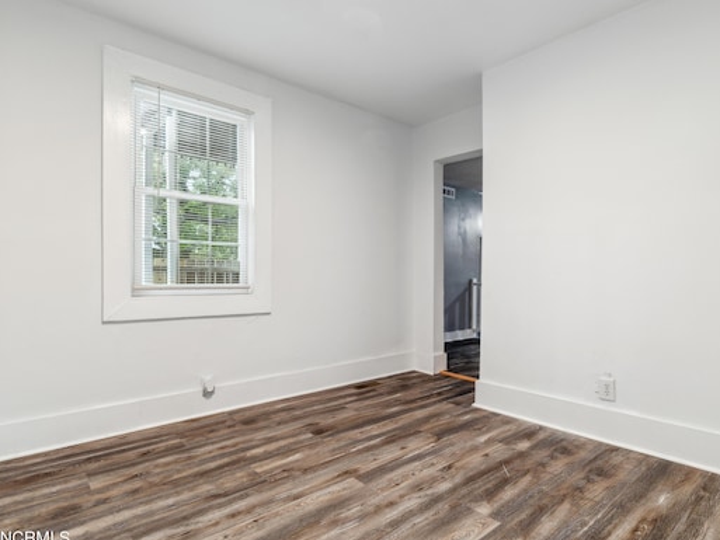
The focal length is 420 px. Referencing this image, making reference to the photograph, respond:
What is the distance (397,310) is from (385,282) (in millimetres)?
336

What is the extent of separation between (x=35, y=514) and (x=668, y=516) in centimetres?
261

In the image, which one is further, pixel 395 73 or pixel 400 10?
pixel 395 73

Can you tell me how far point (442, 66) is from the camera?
316 cm

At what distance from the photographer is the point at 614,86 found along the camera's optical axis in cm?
247

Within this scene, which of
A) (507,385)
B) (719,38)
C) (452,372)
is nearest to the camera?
(719,38)

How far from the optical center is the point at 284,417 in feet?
9.87

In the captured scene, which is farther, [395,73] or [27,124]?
[395,73]

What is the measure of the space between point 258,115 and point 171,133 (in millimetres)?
666

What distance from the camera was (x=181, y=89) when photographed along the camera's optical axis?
301 cm

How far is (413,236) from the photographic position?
4441mm

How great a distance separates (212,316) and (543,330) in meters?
2.34

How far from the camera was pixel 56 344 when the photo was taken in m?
2.58

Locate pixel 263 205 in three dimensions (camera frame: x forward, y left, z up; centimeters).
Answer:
(337, 74, 51)

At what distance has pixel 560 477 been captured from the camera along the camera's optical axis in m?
2.01

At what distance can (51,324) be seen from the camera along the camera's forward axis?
2568 mm

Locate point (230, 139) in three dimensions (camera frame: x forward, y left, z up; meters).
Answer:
(3.29, 0.97, 0.99)

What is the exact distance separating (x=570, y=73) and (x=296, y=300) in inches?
104

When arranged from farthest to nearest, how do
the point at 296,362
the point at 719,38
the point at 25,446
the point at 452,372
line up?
1. the point at 452,372
2. the point at 296,362
3. the point at 25,446
4. the point at 719,38

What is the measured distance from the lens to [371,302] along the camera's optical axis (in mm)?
4124

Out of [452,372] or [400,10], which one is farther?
[452,372]

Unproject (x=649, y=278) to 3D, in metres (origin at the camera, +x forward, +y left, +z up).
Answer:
(2.31, -1.67, -0.05)

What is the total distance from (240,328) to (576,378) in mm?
2396
